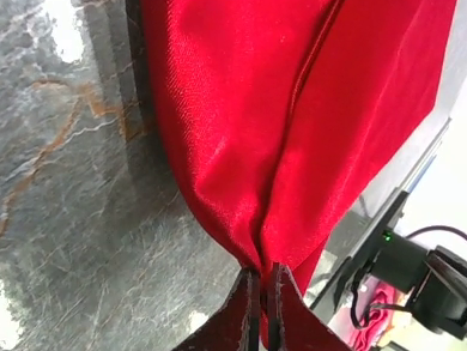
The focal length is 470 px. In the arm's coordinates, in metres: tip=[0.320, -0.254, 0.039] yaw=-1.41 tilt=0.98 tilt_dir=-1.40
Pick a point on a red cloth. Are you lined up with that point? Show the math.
Red cloth: at (296, 38)
Spot straight below the gripper: (184, 227)
Error right in the picture ≈ 0.063 m
Error up in the picture ≈ 0.041 m
Picture right, in the arm's axes = (cos(yaw), sin(yaw)) = (cos(-1.41), sin(-1.41)) = (0.160, -0.987)
Picture up, in the arm's axes = (-sin(yaw), cos(yaw)) = (0.987, 0.160)
Move = error right · picture right + error up · picture up = 0.063 · (0.160, -0.987) + 0.041 · (0.987, 0.160) = (0.051, -0.056) m
Goal = tip + move = (0.320, -0.254) + (0.051, -0.056) = (0.371, -0.310) m
Length of the move = √(0.051² + (-0.056)²) = 0.076 m
Lined up (within 0.02 m)? 0.076 ≥ 0.02, so no
